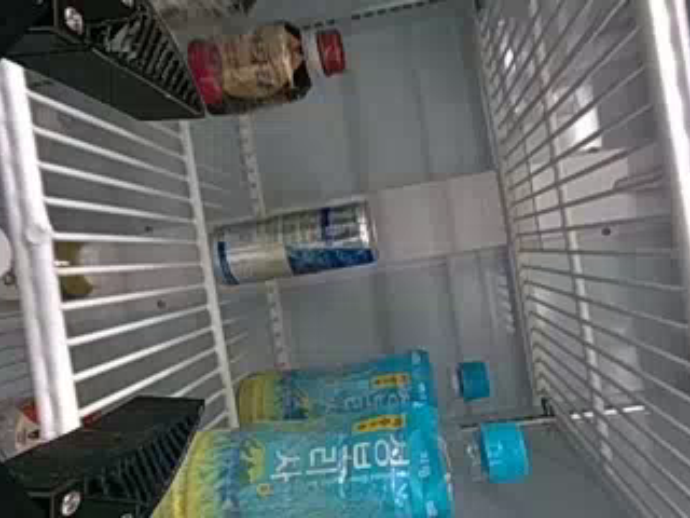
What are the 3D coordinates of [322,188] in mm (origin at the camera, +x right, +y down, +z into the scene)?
(-26, -83, 556)

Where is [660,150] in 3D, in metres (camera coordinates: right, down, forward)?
(0.127, -0.044, 0.179)

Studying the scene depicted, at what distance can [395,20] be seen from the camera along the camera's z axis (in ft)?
1.718

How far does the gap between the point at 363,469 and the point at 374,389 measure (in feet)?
0.399

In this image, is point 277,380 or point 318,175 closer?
point 277,380

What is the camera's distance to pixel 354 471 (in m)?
0.243

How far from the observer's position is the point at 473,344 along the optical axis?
1.754ft

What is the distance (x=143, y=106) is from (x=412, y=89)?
1.401 feet

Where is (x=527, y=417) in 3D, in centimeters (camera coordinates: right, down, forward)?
(19.7, 17.1, 49.3)

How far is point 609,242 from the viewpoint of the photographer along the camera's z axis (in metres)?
0.503

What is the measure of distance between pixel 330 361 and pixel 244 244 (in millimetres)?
234

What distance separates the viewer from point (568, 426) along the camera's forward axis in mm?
436

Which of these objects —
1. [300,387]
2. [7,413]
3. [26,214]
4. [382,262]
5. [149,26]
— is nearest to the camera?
[149,26]

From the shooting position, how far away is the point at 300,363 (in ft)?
1.857

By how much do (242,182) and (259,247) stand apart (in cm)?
19.0

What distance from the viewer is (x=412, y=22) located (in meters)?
0.528

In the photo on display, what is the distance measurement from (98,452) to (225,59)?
1.094 feet

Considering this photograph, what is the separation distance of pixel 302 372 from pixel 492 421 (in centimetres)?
24.3

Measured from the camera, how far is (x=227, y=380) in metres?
0.375

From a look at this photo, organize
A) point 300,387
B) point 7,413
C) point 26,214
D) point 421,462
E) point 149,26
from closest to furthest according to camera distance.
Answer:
1. point 149,26
2. point 26,214
3. point 421,462
4. point 300,387
5. point 7,413

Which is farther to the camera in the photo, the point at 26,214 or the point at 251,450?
the point at 251,450

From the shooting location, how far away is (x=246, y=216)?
21.35 inches

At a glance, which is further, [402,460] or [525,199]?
[525,199]
